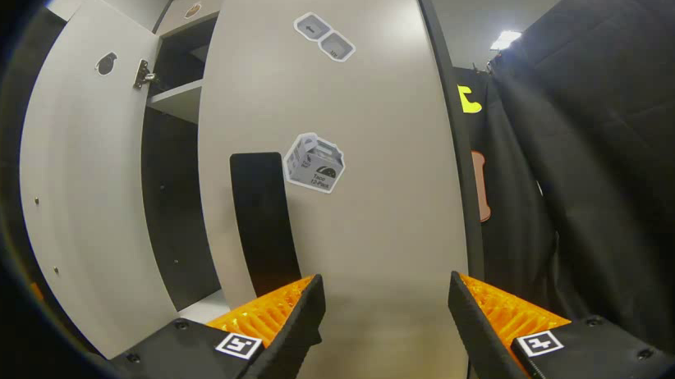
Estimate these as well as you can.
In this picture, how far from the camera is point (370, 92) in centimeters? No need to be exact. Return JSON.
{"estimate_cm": 26}
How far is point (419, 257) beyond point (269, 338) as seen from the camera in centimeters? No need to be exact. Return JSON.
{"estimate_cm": 17}
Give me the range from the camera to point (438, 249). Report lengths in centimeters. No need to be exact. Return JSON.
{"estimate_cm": 27}
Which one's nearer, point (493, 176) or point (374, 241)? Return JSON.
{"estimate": "point (374, 241)"}
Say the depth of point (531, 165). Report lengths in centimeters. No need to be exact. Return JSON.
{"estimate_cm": 96}
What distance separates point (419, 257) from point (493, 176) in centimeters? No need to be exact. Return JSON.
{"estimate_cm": 99}
